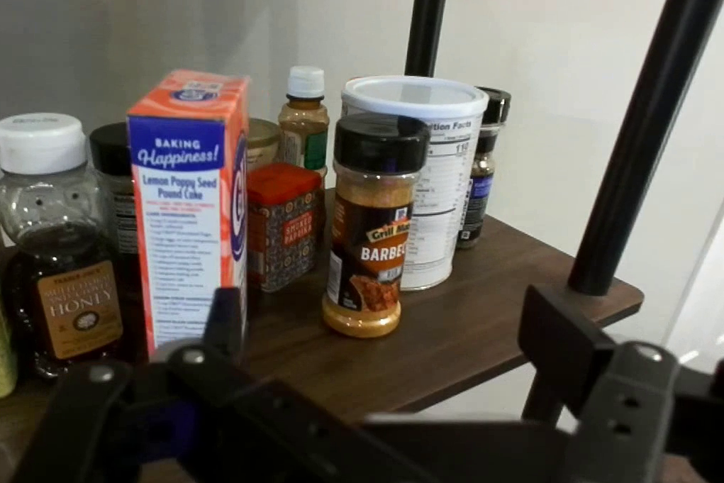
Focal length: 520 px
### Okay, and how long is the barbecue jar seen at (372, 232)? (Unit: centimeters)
14.4

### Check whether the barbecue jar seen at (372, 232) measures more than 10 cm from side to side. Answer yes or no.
no

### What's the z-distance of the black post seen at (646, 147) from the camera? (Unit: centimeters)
34.8

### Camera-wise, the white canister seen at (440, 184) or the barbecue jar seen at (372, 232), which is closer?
barbecue jar

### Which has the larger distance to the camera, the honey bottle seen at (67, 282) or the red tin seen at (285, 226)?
red tin

